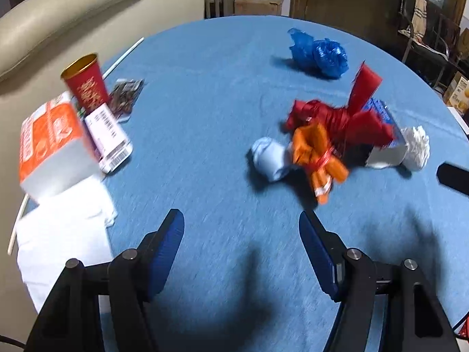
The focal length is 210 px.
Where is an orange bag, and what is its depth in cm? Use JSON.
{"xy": [319, 153], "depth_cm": 17.0}
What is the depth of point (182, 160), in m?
0.221
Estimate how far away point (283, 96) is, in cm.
28.8
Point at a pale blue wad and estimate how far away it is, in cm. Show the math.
Position in the image: (271, 158)
Opposite edges: (258, 172), (282, 144)
Size in the image = sqrt((282 - 258)^2 + (172 - 144)^2) = 37 px
Physical size ≈ 3.4 cm
Distance = focal length * physical size / size in the image = 210 * 3.4 / 37 = 19.3 cm
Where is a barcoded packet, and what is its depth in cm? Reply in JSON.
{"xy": [109, 136], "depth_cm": 21.8}
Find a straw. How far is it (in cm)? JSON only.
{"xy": [122, 57], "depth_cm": 38.6}
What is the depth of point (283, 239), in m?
0.171
